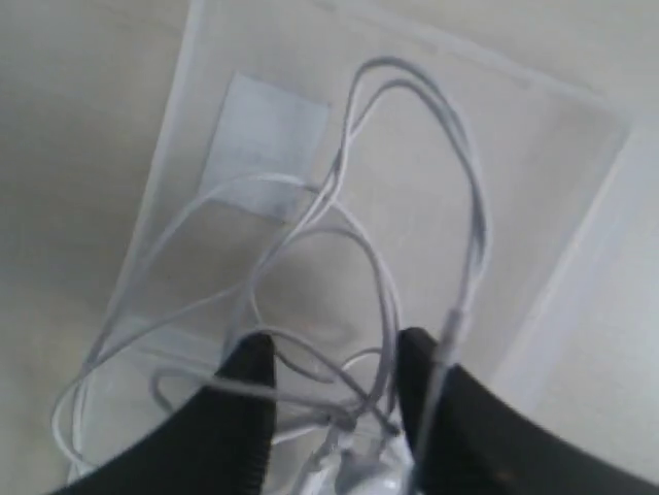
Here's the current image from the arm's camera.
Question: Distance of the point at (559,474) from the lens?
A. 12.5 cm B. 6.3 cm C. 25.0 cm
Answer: B

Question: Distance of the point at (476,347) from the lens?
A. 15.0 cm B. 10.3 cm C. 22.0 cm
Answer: A

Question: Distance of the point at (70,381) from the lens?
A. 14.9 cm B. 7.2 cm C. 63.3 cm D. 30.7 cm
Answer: A

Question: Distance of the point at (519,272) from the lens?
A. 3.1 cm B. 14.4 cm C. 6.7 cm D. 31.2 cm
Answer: B

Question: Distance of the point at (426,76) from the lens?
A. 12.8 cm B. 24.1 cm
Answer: A

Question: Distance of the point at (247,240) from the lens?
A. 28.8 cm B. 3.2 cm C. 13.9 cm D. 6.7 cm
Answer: C

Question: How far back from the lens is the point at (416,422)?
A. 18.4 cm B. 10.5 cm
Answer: B

